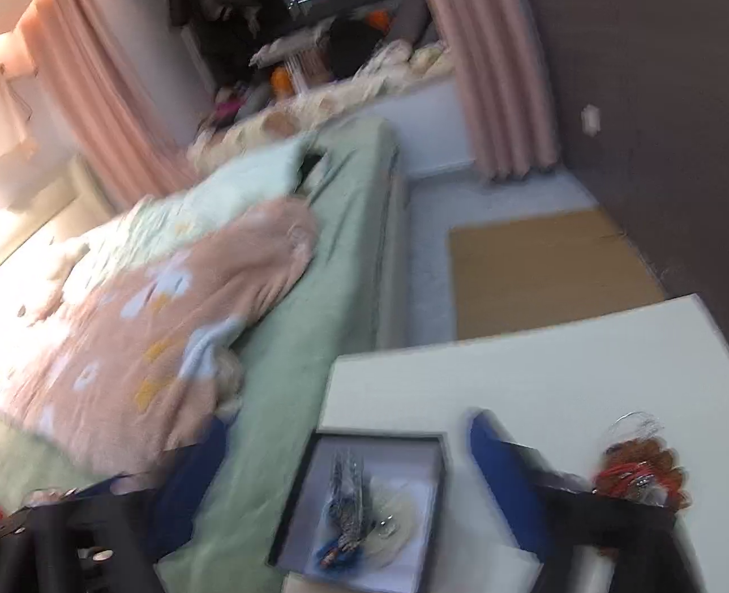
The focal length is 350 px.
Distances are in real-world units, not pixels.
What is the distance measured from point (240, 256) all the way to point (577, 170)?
1500 mm

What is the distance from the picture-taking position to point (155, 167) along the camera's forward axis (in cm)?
169.8

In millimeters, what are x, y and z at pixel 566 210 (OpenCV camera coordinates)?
(842, -367, 1244)

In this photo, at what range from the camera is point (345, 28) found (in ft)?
5.170

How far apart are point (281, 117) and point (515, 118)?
1.137 m

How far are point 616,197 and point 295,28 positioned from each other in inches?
92.50

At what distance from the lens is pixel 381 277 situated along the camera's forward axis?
31.50 inches

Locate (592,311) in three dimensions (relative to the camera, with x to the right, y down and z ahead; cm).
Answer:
(65.4, 3.1, 84.5)

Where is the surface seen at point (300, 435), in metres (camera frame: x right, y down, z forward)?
(-0.066, 0.144, 0.339)

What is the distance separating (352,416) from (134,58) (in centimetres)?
235.1

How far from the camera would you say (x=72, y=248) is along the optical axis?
3.702ft

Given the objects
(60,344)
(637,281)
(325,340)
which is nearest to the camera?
(325,340)

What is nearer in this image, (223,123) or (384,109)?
(384,109)

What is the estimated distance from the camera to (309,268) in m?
0.595

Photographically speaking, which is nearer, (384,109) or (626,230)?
(626,230)

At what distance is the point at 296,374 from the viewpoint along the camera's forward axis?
407mm

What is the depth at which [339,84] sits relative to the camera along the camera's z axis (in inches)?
59.44

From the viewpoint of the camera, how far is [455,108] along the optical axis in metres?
1.477

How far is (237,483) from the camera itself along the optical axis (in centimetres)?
30.3

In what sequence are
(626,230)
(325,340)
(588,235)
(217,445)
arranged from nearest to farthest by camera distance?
1. (217,445)
2. (325,340)
3. (626,230)
4. (588,235)

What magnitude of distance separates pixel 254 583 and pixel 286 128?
1.822 meters

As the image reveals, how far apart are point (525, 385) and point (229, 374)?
336 mm

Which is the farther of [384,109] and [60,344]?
[384,109]
